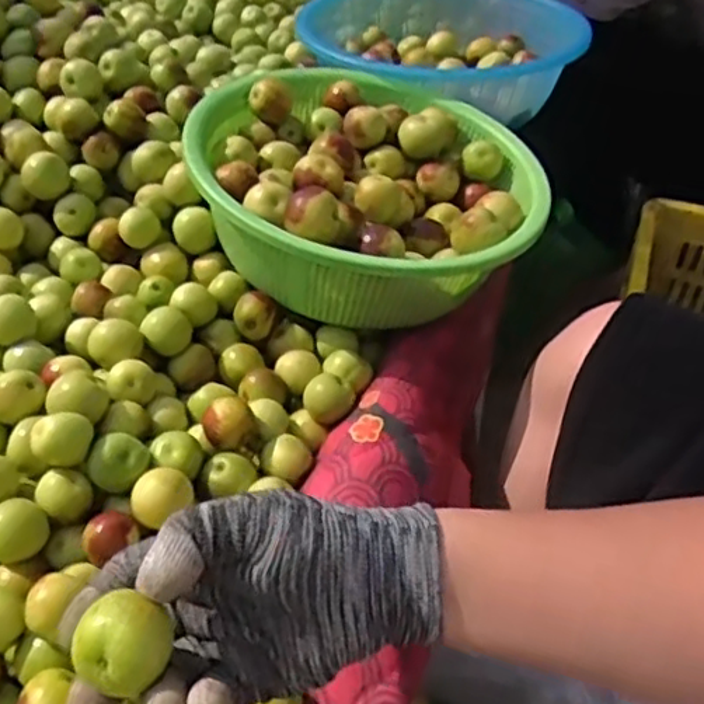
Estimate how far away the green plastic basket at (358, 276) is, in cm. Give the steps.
Opposite edges: (193, 184), (549, 186)
Real size ≈ 27.5 cm
Size in the image = √((549 - 193)² + (186 - 184)²) = 356 px
Focal length ≈ 800 px
Depth = focal length × real size / size in the image = 800 × 27.5 / 356 = 61.8 cm
